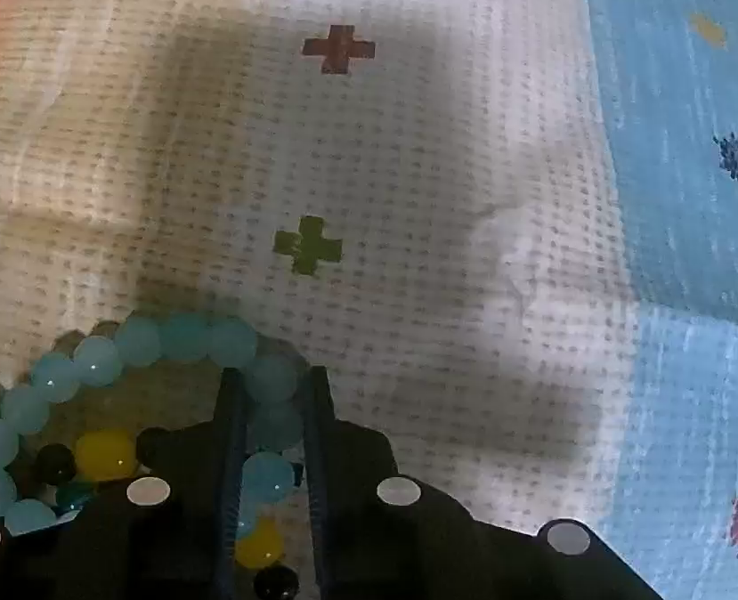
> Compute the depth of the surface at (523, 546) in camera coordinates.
The depth of the surface at (523, 546) is 0.075 m.
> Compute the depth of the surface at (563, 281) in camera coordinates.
The depth of the surface at (563, 281) is 0.132 m.
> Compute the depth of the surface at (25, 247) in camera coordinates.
The depth of the surface at (25, 247) is 0.117 m.
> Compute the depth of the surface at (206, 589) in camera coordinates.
The depth of the surface at (206, 589) is 0.064 m.
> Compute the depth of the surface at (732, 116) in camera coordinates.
The depth of the surface at (732, 116) is 0.160 m.
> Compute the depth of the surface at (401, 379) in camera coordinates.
The depth of the surface at (401, 379) is 0.122 m.
